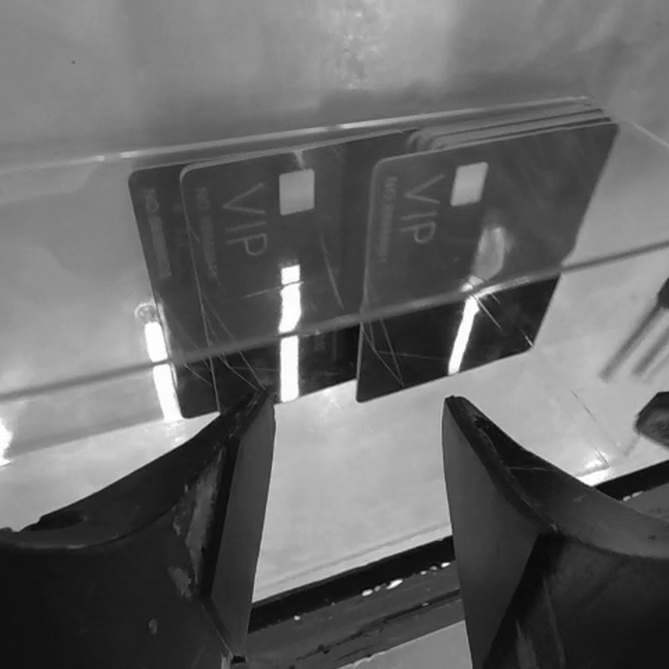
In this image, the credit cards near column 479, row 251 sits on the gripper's right.
